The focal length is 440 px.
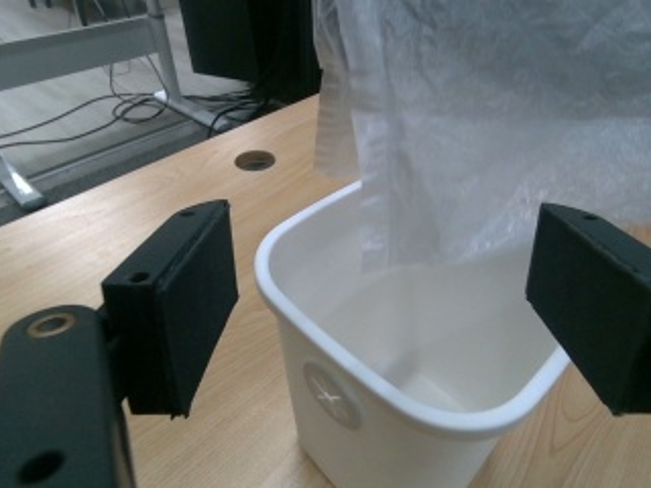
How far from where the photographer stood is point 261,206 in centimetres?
47.6

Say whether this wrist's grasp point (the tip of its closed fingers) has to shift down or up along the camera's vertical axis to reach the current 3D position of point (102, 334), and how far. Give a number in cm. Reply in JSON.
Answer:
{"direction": "down", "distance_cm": 1.9}

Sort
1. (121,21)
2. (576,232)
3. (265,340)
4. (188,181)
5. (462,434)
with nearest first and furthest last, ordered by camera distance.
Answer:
(576,232)
(462,434)
(265,340)
(188,181)
(121,21)

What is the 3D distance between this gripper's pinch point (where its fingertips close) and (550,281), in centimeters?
4.1

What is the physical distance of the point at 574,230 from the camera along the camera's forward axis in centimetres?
8.6

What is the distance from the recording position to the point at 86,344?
0.066m

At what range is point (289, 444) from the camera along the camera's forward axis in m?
0.283

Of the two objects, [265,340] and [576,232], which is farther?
[265,340]

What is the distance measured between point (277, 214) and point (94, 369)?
40.7 centimetres

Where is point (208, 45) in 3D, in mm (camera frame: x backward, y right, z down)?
(-1927, -498, -851)

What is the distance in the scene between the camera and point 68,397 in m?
0.057

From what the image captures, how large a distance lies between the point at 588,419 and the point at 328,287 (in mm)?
209

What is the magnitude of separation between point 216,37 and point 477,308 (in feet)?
6.292

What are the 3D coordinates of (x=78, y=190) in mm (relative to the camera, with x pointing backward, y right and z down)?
(-1584, -850, -186)

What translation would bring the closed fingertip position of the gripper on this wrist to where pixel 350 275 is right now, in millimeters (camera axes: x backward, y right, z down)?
(-145, 2, 23)

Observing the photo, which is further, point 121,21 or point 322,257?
point 121,21

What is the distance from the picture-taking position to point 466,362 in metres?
0.289

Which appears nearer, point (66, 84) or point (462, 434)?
point (462, 434)

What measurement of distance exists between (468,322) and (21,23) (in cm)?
342.7

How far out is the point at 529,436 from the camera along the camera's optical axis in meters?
0.282

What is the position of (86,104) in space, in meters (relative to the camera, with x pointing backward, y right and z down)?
(-2.059, -1.071, -0.628)

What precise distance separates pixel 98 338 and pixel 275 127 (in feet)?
1.877

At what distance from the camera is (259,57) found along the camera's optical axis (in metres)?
1.827

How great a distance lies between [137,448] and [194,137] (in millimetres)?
1720

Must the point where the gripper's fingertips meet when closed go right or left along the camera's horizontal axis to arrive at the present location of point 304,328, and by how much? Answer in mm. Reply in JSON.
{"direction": "left", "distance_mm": 20}

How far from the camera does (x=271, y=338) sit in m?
0.345

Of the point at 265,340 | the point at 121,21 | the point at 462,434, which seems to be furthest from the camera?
the point at 121,21
